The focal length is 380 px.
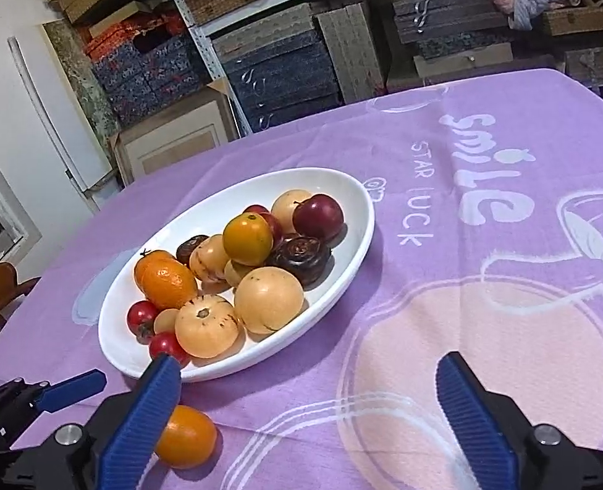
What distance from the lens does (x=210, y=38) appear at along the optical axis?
4.189 ft

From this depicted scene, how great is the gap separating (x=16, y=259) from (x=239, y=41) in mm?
1188

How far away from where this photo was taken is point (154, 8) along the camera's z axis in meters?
1.545

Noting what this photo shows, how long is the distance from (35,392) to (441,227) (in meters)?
0.325

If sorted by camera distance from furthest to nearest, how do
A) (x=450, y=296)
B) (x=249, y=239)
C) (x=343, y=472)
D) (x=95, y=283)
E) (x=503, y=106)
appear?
(x=95, y=283) → (x=503, y=106) → (x=249, y=239) → (x=450, y=296) → (x=343, y=472)

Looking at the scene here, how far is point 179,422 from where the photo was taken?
0.608 feet

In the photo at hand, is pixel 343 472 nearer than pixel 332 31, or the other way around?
pixel 343 472

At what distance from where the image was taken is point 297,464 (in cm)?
17.5

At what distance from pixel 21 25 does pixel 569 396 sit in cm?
197.8

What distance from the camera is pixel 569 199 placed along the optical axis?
0.248 meters

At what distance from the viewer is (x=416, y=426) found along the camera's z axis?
6.61 inches

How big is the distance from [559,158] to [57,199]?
1.651 metres

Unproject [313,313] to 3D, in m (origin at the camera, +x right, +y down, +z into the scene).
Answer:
(0.007, 0.039, 0.212)

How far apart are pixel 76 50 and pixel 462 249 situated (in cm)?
187.3

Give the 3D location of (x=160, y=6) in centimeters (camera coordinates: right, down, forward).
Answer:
(-72.1, -122.3, 156.8)

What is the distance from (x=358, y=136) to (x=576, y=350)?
0.408 metres

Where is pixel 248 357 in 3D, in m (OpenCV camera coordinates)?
(-0.030, 0.062, 0.203)

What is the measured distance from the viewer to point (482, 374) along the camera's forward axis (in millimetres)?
176

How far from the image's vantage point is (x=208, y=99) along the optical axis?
1330 mm

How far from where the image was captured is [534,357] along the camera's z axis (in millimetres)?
169

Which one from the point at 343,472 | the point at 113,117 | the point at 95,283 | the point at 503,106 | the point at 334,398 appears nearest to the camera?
the point at 343,472

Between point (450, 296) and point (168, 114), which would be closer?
point (450, 296)

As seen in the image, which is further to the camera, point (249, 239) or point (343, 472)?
point (249, 239)
